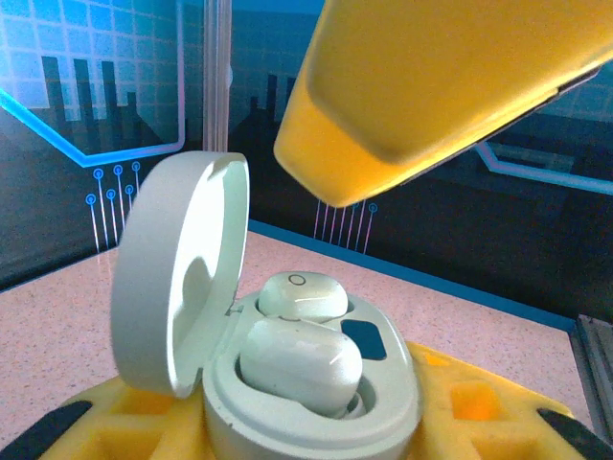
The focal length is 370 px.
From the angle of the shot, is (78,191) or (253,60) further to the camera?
(253,60)

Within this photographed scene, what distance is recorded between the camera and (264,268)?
0.63 metres

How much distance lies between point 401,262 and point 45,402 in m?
0.57

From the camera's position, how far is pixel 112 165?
62.3 centimetres

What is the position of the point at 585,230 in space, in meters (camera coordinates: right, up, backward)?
(0.419, -0.002, -0.553)

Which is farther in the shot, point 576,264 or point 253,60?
point 253,60

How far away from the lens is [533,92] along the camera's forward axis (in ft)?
0.11

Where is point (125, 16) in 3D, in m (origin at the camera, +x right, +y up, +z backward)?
(-0.281, 0.330, -0.573)

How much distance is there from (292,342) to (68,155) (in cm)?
61.9

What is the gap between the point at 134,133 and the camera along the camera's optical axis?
644 millimetres

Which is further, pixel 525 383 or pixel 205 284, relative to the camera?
pixel 525 383

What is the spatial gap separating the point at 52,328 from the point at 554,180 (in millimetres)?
711

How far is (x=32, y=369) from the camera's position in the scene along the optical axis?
382 millimetres

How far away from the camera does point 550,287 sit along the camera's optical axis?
0.60m

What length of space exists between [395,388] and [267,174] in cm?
74.4

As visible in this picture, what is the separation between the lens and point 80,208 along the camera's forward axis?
593 mm

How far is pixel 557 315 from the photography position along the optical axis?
605 millimetres
